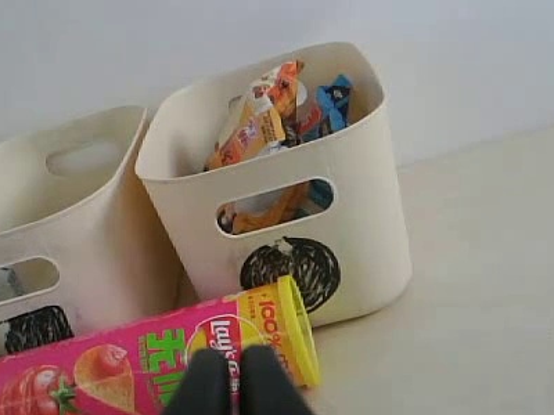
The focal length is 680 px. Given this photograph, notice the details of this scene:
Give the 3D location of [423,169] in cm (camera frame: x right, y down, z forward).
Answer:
(13.9, -3.6, 66.2)

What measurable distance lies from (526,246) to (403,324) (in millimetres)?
114

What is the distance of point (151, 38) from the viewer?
2.032ft

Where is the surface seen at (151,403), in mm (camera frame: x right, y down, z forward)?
(-77, 120, 415)

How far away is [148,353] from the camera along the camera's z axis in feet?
1.36

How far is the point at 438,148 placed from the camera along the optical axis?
2.218ft

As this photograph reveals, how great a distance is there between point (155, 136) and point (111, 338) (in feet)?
0.60

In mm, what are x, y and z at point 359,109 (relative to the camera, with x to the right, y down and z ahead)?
(67, -80, 568)

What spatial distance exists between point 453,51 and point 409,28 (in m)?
0.05

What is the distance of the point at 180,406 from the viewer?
3.64 inches

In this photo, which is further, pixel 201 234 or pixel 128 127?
pixel 128 127

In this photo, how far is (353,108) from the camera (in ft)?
1.91

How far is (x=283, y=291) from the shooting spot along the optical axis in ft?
1.40

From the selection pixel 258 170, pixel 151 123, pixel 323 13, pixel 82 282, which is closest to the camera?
pixel 258 170

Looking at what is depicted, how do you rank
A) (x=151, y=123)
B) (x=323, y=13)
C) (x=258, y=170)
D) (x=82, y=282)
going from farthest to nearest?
(x=323, y=13) → (x=151, y=123) → (x=82, y=282) → (x=258, y=170)

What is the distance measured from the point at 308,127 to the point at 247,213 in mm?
114

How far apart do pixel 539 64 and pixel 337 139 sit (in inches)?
12.18

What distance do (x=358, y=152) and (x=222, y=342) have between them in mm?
144

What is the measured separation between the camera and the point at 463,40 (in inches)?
24.67

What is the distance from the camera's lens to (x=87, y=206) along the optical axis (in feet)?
1.44

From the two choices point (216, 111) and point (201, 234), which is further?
point (216, 111)

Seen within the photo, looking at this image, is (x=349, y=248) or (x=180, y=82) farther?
(x=180, y=82)

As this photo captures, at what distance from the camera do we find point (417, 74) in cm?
64.0
